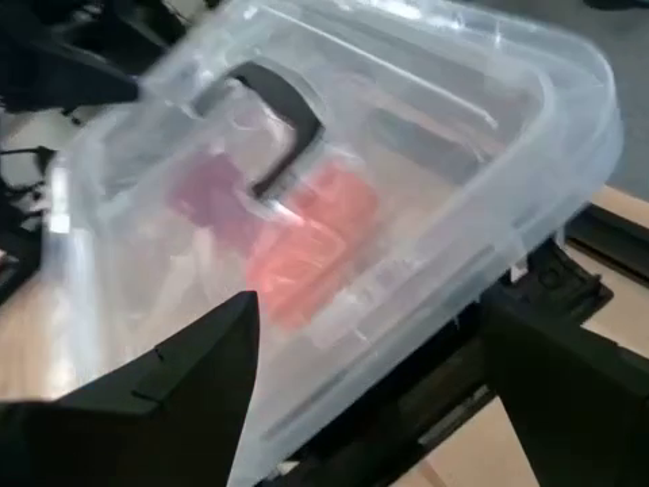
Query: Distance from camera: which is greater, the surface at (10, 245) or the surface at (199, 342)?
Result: the surface at (10, 245)
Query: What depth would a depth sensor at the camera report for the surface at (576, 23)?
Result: about 1.313 m
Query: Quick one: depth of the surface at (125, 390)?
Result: about 0.061 m
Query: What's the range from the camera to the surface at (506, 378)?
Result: about 0.092 m
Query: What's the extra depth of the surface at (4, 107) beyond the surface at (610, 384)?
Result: about 0.198 m
